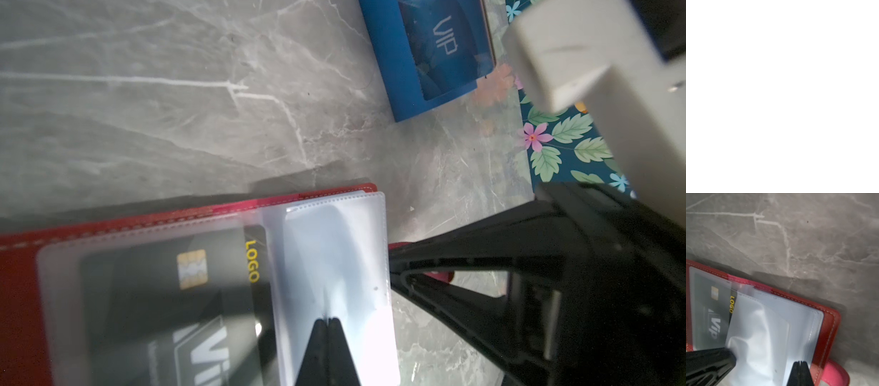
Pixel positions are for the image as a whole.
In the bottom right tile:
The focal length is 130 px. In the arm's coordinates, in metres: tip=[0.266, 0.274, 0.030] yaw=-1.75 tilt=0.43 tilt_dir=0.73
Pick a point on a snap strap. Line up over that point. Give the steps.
Snap strap: pixel (837, 374)
Where the gripper would land: (804, 352)
Error right in the image ~ 0.029 m
Error up in the image ~ -0.007 m
Image right, in the arm's axes = (cos(yaw), sin(yaw)) = (cos(-1.75), sin(-1.75)) = (-0.178, -0.984)
Image up, in the arm's axes = (-sin(yaw), cos(yaw)) = (0.984, -0.178)
Move = error right * image right + error up * image up = 0.029 * (-0.178, -0.984) + (-0.007) * (0.984, -0.178) = (-0.012, -0.027) m
Goal = tip + move = (0.266, 0.274) + (-0.012, -0.027) = (0.254, 0.247) m
Length of the move = sqrt((-0.012)**2 + (-0.027)**2) = 0.030 m
Lined up to begin with (within 0.02 m)? 0.030 >= 0.02, so no
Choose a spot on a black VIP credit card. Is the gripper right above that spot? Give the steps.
Black VIP credit card: pixel (712, 312)
Where the gripper would land: (804, 352)
Error right in the image ~ -0.086 m
Error up in the image ~ 0.030 m
Image right, in the arm's axes = (cos(yaw), sin(yaw)) = (cos(-1.75), sin(-1.75)) = (-0.178, -0.984)
Image up, in the arm's axes = (-sin(yaw), cos(yaw)) = (0.984, -0.178)
Move = error right * image right + error up * image up = -0.086 * (-0.178, -0.984) + 0.030 * (0.984, -0.178) = (0.045, 0.079) m
Goal = tip + move = (0.266, 0.274) + (0.045, 0.079) = (0.311, 0.353) m
Length of the move = sqrt(0.045**2 + 0.079**2) = 0.091 m
Lined up (within 0.02 m)? 0.091 >= 0.02, so no
